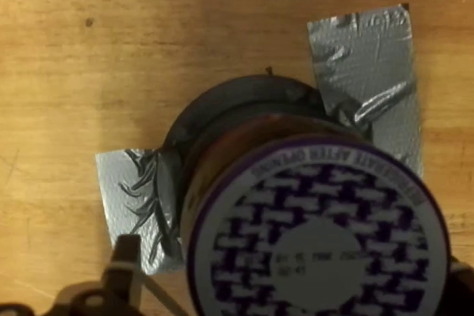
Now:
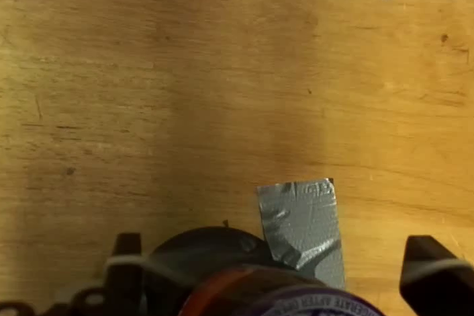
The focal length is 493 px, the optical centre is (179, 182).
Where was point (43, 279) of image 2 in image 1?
[74, 141]
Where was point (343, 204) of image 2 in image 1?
[422, 37]
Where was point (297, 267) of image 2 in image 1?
[355, 119]
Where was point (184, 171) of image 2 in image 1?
[218, 11]
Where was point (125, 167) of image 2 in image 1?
[149, 13]
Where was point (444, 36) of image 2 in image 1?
out of view
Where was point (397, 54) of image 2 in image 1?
out of view
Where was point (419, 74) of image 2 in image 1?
out of view
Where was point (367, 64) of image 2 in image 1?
out of view
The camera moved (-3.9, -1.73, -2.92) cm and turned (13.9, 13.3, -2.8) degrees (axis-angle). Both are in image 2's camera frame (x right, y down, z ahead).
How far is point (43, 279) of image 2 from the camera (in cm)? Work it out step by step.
Match in image 1: (74, 141)
Lens distortion: small
With the camera's turn undone = (74, 141) rotated by (-13.9, -13.3, 2.8) degrees = (-57, 255)
Disparity in x = -57 - 43 = -100 px
Pixels from centre = -57 - 179 = -236 px
Depth = (focal length * move right - pixels from centre * move ahead) / disparity = (493 * (-3.9) - (-236) * (-2.92)) / (-100) = (-1922.7 - 689.12) / (-100) = -2611.82 / (-100) = 26.1 cm
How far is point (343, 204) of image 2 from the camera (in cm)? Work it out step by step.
Match in image 1: (422, 37)
Lens distortion: small
With the camera's turn undone = (422, 37) rotated by (-13.9, -13.3, 2.8) degrees = (289, 175)
Disparity in x = 289 - 343 = -54 px
Pixels from centre = 289 - 179 = 110 px
Depth = (focal length * move right - pixels from centre * move ahead) / disparity = (493 * (-3.9) - 110 * (-2.92)) / (-54) = (-1922.7 - (-321.2)) / (-54) = -1601.5 / (-54) = 29.7 cm
